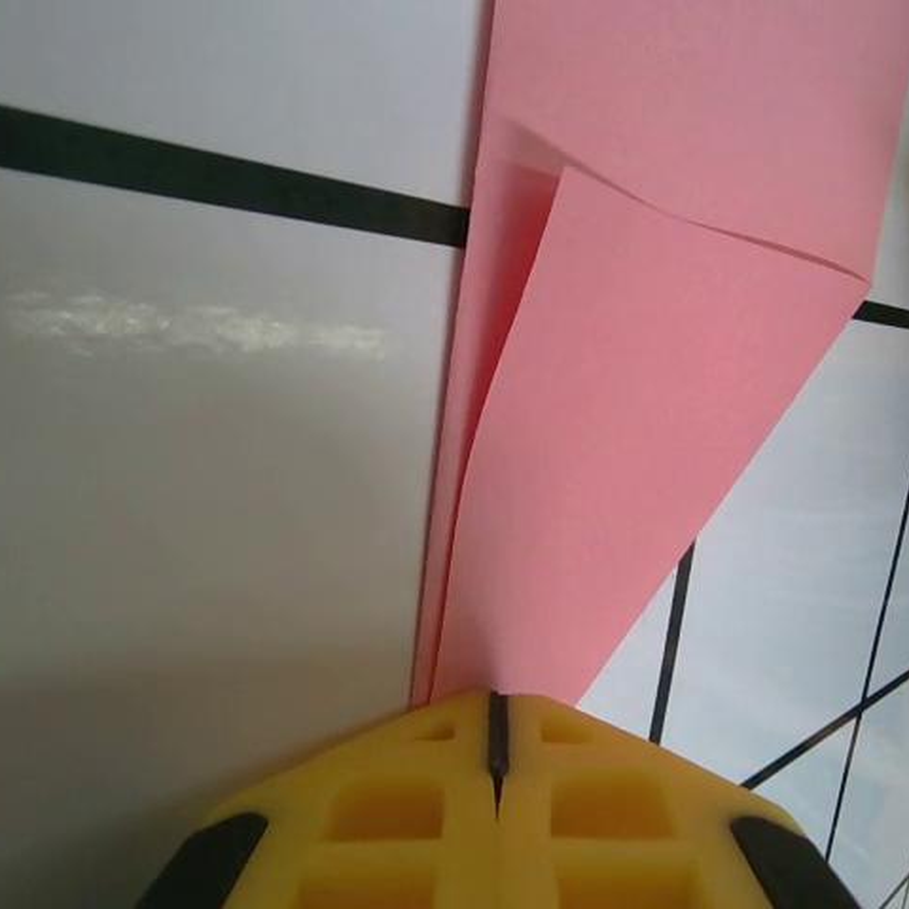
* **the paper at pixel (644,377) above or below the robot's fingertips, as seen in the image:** above
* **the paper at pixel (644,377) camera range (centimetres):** 10
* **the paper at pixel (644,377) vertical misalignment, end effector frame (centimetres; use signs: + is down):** -4
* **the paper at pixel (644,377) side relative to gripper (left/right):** right
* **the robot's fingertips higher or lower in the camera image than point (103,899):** higher
